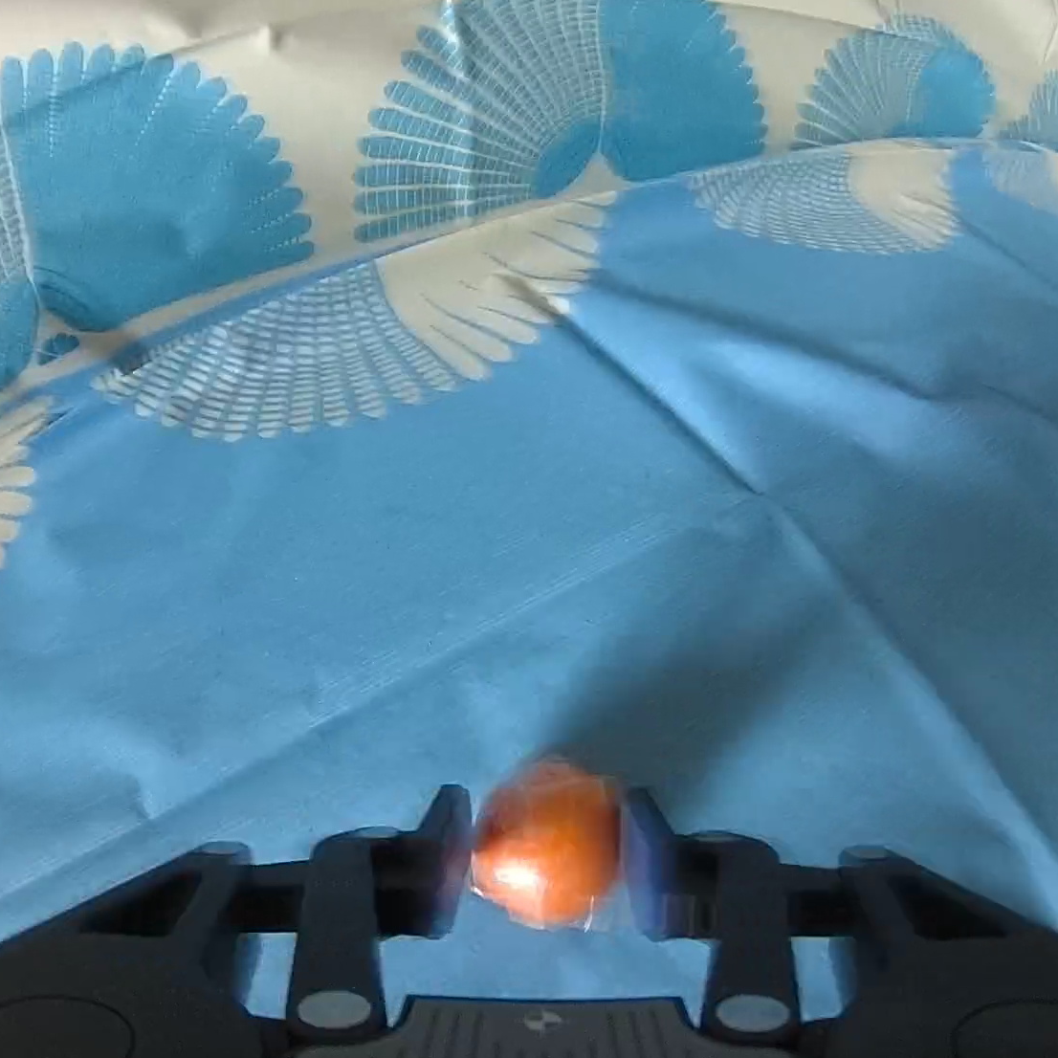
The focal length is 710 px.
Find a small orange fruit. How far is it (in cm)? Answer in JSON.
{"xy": [545, 849], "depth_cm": 13.5}
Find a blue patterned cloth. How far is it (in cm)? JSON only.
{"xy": [880, 482], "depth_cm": 23.3}
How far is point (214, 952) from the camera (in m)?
0.069
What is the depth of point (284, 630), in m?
0.212
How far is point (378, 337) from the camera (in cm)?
28.1
